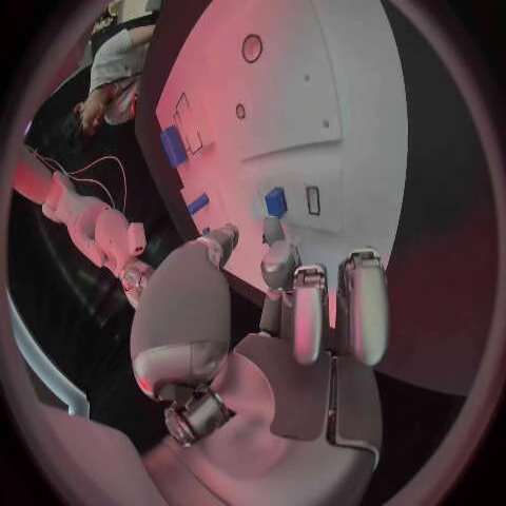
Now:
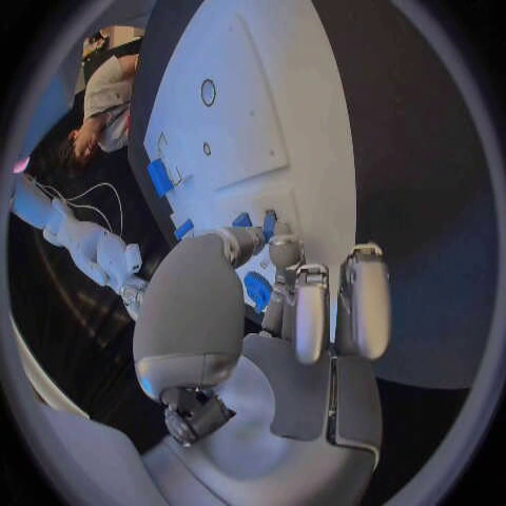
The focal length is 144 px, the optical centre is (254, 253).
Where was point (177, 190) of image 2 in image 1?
[193, 160]
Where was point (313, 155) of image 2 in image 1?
[368, 135]
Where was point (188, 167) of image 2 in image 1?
[211, 132]
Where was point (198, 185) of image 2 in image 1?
[222, 153]
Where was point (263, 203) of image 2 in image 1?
[304, 179]
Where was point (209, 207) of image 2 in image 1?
[232, 179]
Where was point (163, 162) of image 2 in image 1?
[179, 129]
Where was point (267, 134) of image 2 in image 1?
[322, 102]
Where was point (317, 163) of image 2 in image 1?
[372, 145]
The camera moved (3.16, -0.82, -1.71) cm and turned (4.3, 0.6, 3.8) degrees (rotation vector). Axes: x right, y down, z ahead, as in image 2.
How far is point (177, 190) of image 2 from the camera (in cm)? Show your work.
Match in image 1: (193, 160)
Lens distortion: too large to triangulate
Estimated depth ~ 25.2 cm
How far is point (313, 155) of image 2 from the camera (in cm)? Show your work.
Match in image 1: (368, 135)
Lens distortion: too large to triangulate
Estimated depth ~ 9.2 cm
